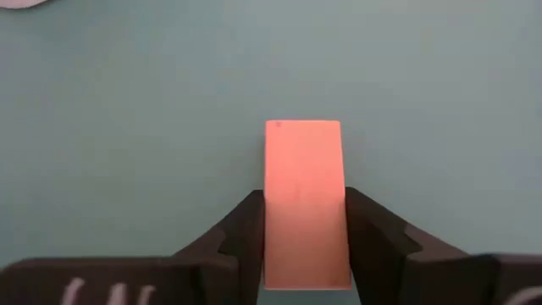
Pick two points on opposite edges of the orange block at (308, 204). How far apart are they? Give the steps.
Physical size ~ 5.9 cm
Edge pixels: (308, 120), (308, 290)
Apparent size = 290 - 120 = 170 px
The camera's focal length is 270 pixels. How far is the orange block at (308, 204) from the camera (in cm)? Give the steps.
Distance = focal length * physical size / apparent size = 270 * 5.9 / 170 = 9.4 cm
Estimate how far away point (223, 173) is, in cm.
11.7
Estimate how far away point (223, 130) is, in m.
0.121
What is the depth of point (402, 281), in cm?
6.0
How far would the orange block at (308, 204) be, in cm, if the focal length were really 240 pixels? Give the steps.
Distance = focal length * physical size / apparent size = 240 * 5.9 / 170 = 8.3 cm
